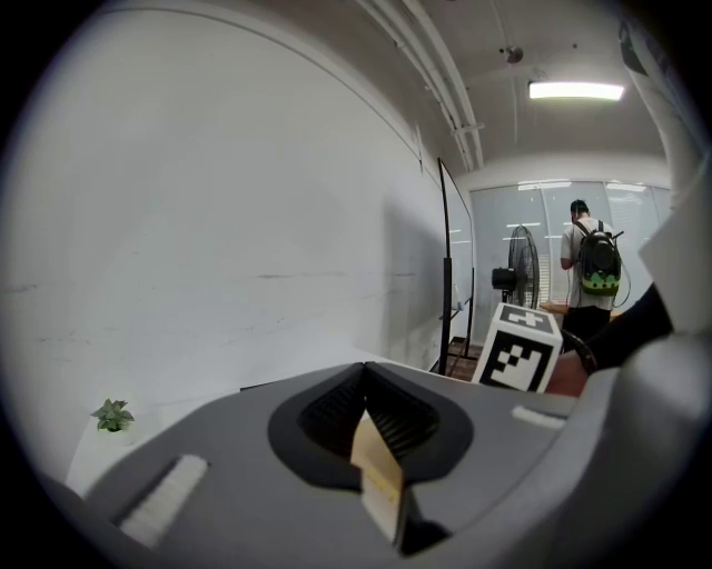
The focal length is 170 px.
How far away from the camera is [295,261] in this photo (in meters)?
0.508

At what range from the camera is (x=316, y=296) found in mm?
565

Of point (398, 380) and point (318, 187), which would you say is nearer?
point (398, 380)

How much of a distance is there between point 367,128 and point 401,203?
519mm

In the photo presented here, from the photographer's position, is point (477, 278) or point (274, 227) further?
point (477, 278)

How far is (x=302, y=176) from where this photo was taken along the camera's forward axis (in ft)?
1.682

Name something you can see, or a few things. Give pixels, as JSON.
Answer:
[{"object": "backpack", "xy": [599, 267]}]

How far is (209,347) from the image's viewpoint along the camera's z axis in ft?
1.052

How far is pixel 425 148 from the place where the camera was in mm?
1563

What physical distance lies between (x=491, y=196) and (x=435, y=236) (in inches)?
65.20

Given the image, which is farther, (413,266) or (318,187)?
(413,266)

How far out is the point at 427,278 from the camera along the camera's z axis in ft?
4.441

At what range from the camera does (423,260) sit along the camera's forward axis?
4.220 ft

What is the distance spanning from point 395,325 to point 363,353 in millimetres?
388

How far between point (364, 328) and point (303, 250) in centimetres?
43.9

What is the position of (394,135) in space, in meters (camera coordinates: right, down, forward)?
(0.282, -1.143, 1.024)

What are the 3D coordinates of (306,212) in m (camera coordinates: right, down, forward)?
(-0.175, -0.241, 0.534)

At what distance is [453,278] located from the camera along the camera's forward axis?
31.14 inches
